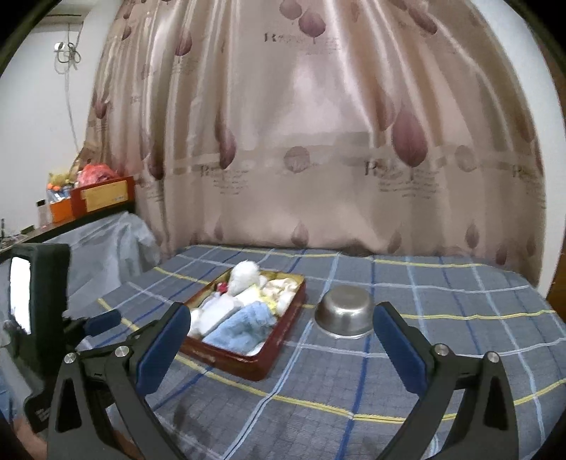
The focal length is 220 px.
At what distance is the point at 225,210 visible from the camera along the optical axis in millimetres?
703

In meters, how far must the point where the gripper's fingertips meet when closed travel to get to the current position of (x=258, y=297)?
0.263

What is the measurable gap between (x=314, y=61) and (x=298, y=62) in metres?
0.049

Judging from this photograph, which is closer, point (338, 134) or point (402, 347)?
point (402, 347)

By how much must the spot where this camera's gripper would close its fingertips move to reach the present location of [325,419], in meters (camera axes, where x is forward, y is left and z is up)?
(0.051, -0.047, -0.166)

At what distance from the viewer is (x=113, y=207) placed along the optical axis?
785 mm

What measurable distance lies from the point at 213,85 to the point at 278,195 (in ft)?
1.499

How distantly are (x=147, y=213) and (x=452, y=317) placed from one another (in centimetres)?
118.5

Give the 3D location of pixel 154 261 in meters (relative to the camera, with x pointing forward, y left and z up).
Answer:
(0.977, 0.657, -0.112)

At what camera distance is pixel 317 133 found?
21.61 inches

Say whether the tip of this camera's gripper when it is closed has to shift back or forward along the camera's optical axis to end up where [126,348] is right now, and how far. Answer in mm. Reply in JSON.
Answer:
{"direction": "back", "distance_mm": 67}

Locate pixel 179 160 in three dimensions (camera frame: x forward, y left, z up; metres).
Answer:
(0.676, 0.364, 0.283)

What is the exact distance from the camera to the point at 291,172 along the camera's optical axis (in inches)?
23.91

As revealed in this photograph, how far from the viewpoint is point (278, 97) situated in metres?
0.537

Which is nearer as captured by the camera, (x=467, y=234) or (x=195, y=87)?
(x=467, y=234)

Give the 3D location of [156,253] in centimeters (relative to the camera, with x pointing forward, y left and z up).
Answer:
(96.6, 63.2, -6.7)

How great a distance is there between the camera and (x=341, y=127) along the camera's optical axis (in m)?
0.515

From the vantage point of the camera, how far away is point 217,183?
2.298 feet

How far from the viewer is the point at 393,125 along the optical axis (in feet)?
1.355

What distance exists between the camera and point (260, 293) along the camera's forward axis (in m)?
0.386

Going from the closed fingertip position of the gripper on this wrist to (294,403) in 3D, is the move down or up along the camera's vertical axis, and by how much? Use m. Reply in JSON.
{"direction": "down", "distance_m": 0.158}

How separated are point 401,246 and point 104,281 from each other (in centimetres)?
116.0

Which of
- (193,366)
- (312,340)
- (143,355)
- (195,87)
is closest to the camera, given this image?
(143,355)

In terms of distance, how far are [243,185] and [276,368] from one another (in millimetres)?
516

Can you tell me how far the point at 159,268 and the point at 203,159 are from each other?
1.325 ft

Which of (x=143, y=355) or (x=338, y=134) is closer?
(x=143, y=355)

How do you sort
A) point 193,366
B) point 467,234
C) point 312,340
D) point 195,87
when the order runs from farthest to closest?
1. point 195,87
2. point 467,234
3. point 312,340
4. point 193,366
